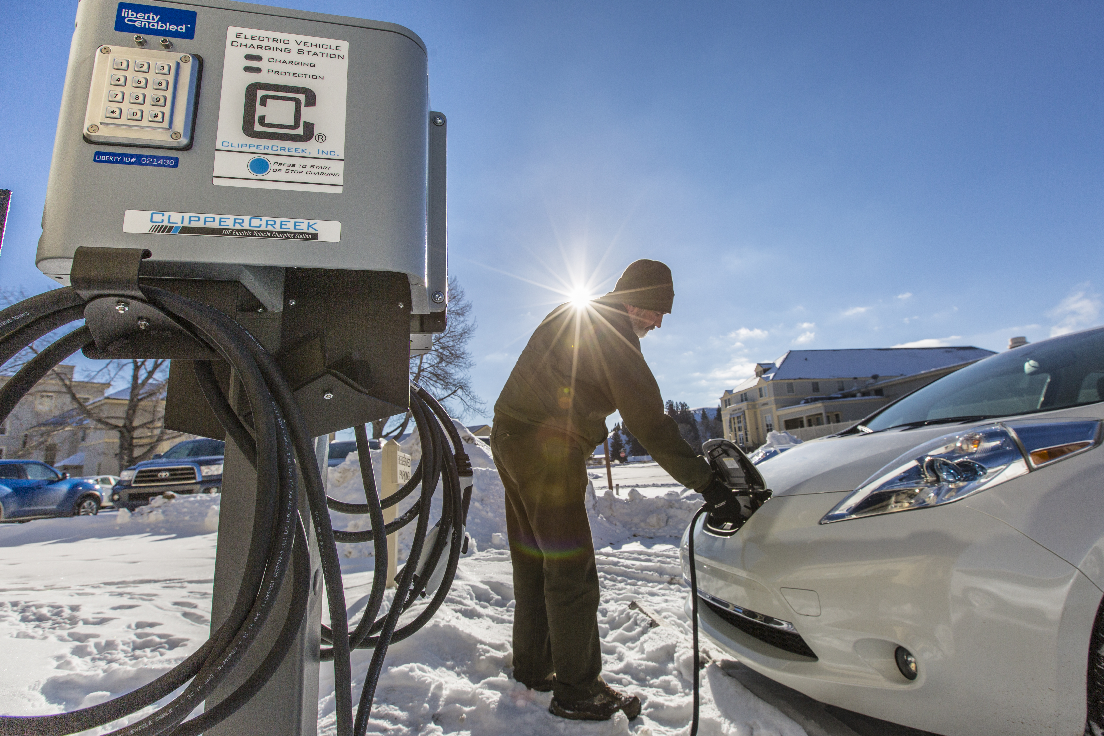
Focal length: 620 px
Q1. Would a 0.08 m slot accommodate the brown boot seen at (x=597, y=706) widthwise?
A1. No

Q2. Can you tell how far the brown boot seen at (x=597, y=706) is from the camera (m)? A rough figure will do.
A2. It's 2.1 m away.

Q3. The length of the bearded man seen at (x=556, y=478) is what (m)? A rough figure will do.
A3. I'd put the bearded man seen at (x=556, y=478) at 1.6 m.

Q4. What distance separates the brown boot seen at (x=597, y=706) from the olive green pant seen at (x=550, y=561) (m)? A rough figure will do.
A4. That's roughly 0.5 m.

